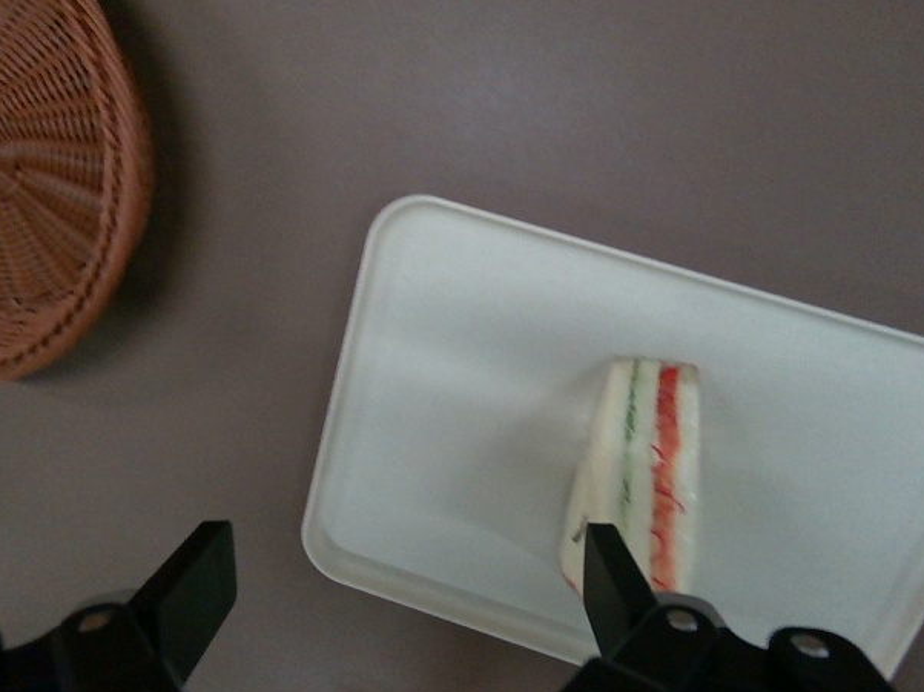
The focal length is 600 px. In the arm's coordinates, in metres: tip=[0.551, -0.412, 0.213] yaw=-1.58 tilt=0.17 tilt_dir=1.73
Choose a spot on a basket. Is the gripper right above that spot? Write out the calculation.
Basket: at (39, 178)
Going straight down, the gripper lands at: (492, 359)
Error right in the picture ≈ -0.283 m
Error up in the picture ≈ 0.114 m
Picture right, in the arm's axes = (cos(yaw), sin(yaw)) = (cos(-1.58), sin(-1.58)) = (-0.009, -1.000)
Picture up, in the arm's axes = (-sin(yaw), cos(yaw)) = (1.000, -0.009)
Move = error right * picture right + error up * picture up = -0.283 * (-0.009, -1.000) + 0.114 * (1.000, -0.009) = (0.117, 0.282) m
Target = tip + move = (0.551, -0.412) + (0.117, 0.282) = (0.668, -0.130) m
Distance to move = sqrt(0.117^2 + 0.282^2) = 0.305 m
Lined up (within 0.02 m)? 0.305 >= 0.02, so no
